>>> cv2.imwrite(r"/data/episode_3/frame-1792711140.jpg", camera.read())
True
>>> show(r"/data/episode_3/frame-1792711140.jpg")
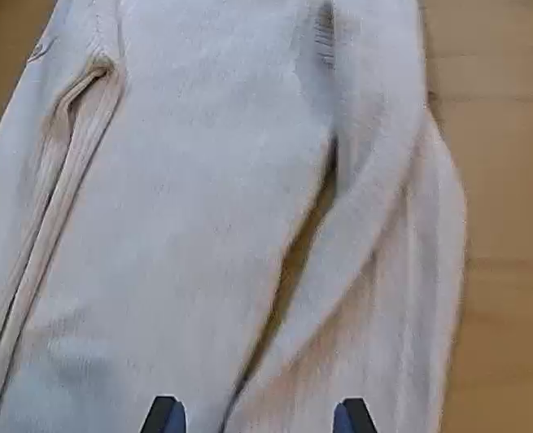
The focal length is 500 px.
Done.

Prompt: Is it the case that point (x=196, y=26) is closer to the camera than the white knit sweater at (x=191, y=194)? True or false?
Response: false

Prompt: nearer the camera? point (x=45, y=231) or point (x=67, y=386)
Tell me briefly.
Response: Looks like point (x=67, y=386).

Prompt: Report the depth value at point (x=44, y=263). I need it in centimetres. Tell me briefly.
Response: 27.2 cm, roughly.

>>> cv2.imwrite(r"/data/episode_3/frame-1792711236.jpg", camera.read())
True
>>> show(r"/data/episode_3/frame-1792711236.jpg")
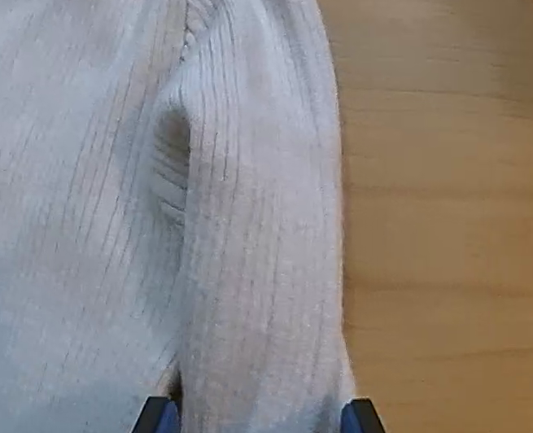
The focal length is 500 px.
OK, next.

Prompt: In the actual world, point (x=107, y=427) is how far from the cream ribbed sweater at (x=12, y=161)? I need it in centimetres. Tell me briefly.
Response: Roughly 9.6 cm.

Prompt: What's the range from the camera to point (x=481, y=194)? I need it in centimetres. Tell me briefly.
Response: Around 18.1 cm.

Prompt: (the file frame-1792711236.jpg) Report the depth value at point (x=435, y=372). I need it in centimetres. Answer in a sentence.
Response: It's 16.4 cm away.

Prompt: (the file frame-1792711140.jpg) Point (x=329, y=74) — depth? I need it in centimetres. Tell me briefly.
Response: 26.4 cm, roughly.

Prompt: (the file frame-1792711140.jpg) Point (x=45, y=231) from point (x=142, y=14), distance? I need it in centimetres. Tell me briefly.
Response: roughly 17.6 cm

